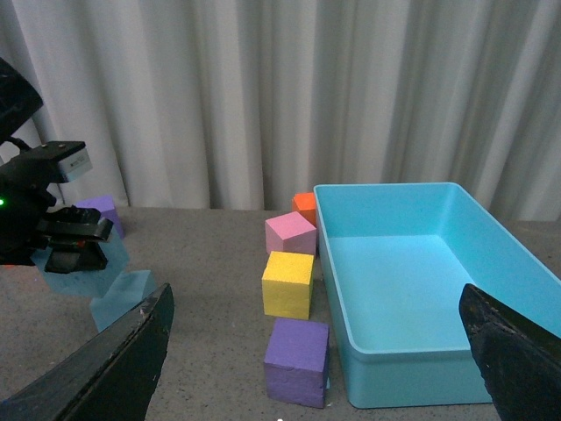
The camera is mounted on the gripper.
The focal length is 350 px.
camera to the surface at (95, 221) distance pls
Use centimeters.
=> Approximately 31.8 cm
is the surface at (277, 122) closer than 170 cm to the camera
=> Yes
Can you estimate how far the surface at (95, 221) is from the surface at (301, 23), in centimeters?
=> Approximately 44.9 cm
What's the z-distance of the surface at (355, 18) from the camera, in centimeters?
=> Approximately 57.9 cm
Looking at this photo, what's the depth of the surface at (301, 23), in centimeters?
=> Approximately 56.3 cm
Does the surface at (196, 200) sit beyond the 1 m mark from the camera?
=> No
